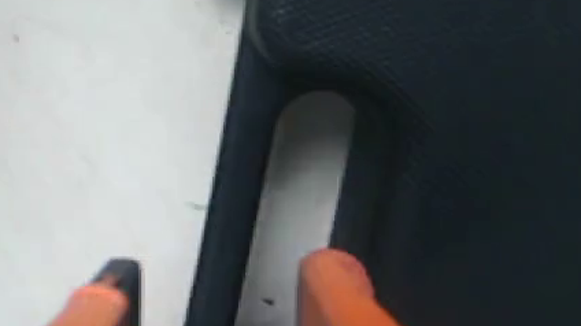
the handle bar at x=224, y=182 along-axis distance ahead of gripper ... 4.8 centimeters
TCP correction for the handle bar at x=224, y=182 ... right by 0.1 centimeters, then up by 0.2 centimeters
